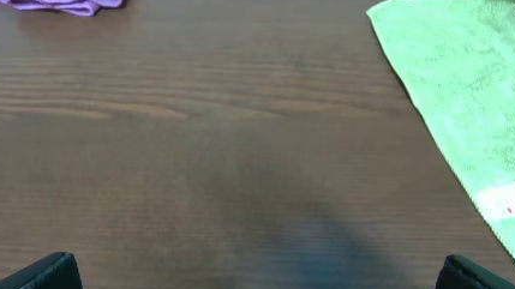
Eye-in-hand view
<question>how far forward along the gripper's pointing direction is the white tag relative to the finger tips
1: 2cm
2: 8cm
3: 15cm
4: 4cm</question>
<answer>3</answer>
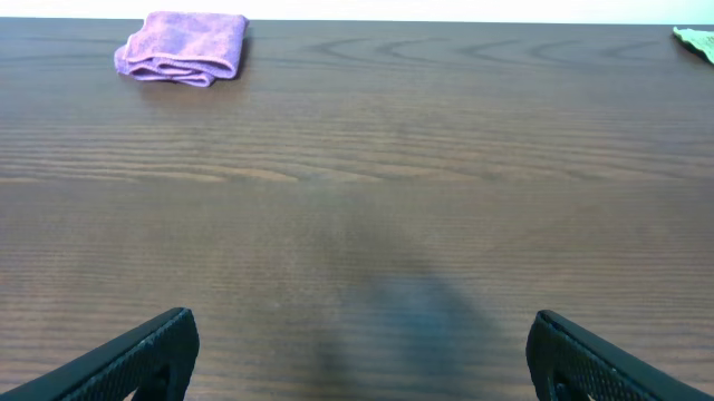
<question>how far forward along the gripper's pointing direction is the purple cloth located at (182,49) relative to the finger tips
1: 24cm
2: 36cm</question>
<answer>2</answer>
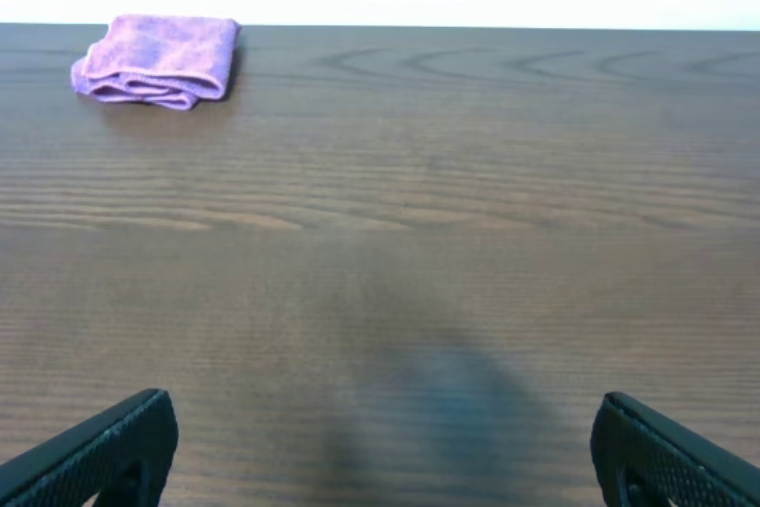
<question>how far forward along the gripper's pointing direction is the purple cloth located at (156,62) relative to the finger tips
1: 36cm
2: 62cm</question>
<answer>1</answer>
